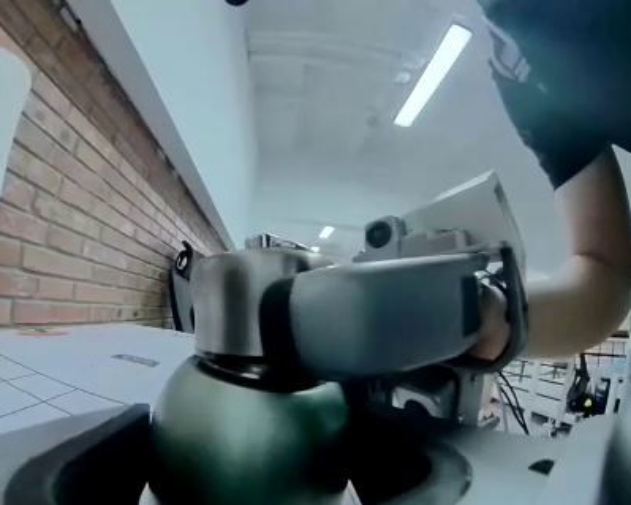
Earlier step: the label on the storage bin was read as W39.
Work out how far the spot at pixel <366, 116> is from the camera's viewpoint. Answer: 2.77 meters.
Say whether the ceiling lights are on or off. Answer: The ceiling lights are on.
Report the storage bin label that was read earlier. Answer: The storage bin label was W39.
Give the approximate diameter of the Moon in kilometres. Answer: About 3,474 km
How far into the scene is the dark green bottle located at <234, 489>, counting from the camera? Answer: 0.05 meters.
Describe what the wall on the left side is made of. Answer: The wall on the left is made of bricks.
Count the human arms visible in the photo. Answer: One arm
